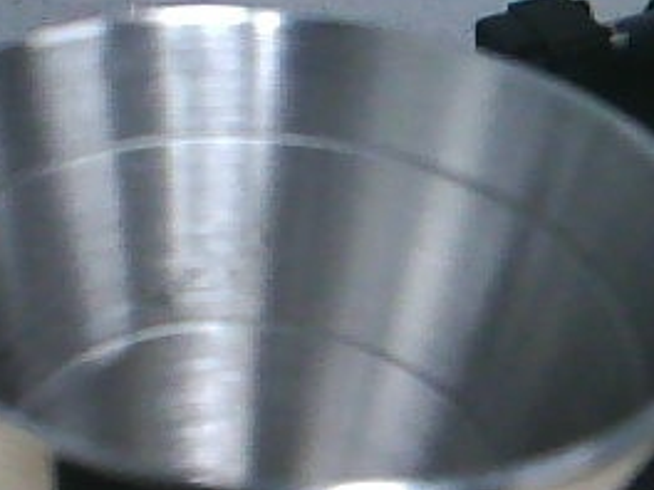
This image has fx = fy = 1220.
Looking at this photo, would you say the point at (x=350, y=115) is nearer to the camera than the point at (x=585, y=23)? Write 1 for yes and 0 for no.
1
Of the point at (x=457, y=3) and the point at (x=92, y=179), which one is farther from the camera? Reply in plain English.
Farther: the point at (x=457, y=3)
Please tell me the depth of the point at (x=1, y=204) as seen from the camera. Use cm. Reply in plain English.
It's 9.7 cm away.
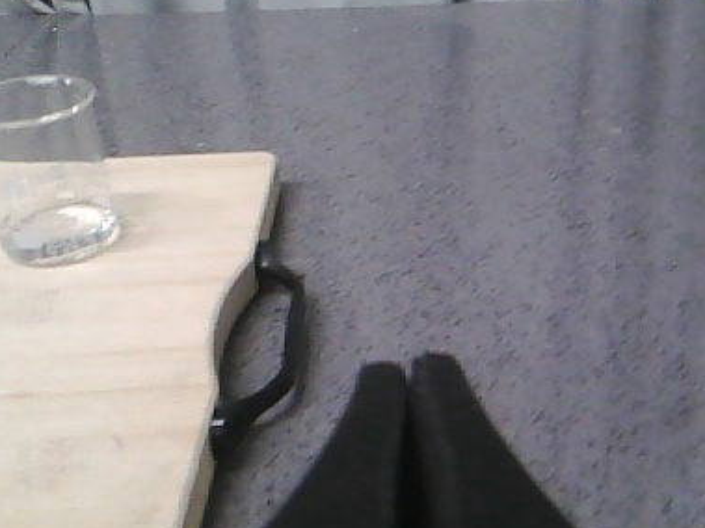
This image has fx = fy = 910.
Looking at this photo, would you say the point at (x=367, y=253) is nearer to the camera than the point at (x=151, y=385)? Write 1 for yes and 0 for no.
0
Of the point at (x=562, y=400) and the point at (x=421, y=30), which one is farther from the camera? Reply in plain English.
Farther: the point at (x=421, y=30)
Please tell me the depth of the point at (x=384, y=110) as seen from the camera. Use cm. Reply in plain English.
It's 53.3 cm away.
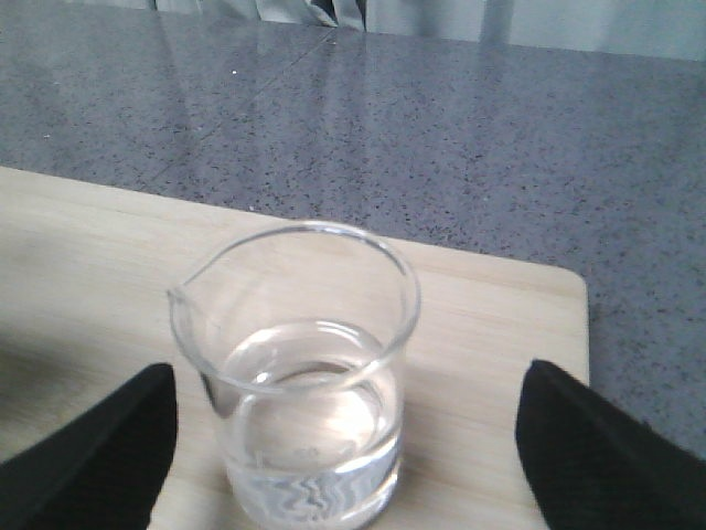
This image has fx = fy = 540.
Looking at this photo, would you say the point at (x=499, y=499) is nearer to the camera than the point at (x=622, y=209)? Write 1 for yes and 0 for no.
1
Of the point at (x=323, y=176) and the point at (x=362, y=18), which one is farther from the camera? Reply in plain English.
Farther: the point at (x=362, y=18)
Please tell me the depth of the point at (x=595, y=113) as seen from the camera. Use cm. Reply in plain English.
It's 36.5 cm away.
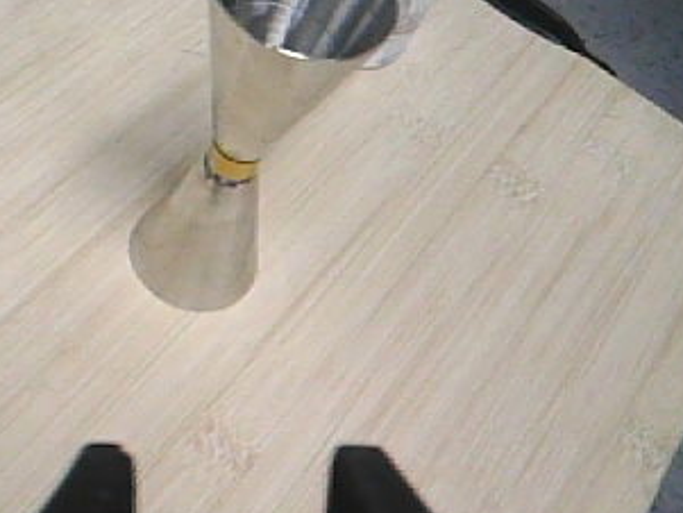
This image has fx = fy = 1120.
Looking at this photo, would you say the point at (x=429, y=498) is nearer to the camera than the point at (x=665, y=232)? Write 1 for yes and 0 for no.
1
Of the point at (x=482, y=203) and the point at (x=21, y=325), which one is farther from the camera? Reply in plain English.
Farther: the point at (x=482, y=203)
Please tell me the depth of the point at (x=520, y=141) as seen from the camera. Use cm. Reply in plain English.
It's 43.0 cm away.
